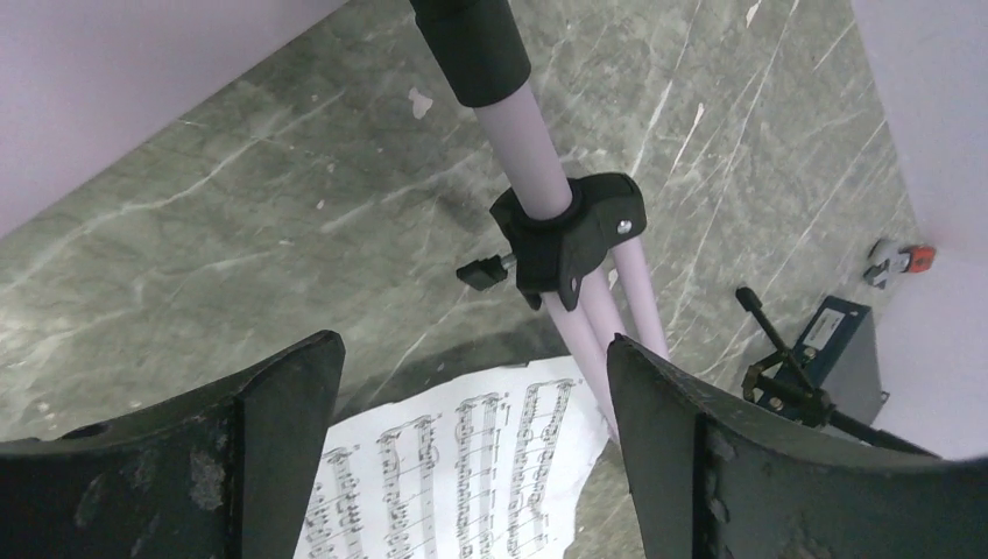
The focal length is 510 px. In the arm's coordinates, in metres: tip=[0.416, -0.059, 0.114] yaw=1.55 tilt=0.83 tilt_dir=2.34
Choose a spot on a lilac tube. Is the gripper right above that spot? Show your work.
Lilac tube: at (629, 253)
Spot straight below the gripper: (345, 262)
Offset right in the image ≈ 0.092 m
Offset up in the image ≈ 0.008 m
Image right, in the arm's axes = (cos(yaw), sin(yaw)) = (cos(1.55), sin(1.55)) = (0.021, 1.000)
Image up, in the arm's axes = (-sin(yaw), cos(yaw)) = (-1.000, 0.021)
Move = offset right · image right + offset up · image up = 0.092 · (0.021, 1.000) + 0.008 · (-1.000, 0.021) = (-0.006, 0.092) m
New position = tip + move = (0.416, -0.059) + (-0.006, 0.092) = (0.410, 0.033) m
Distance to move = √((-0.006)² + 0.092²) = 0.092 m
Lined up (within 0.02 m)? 0.092 ≥ 0.02, so no
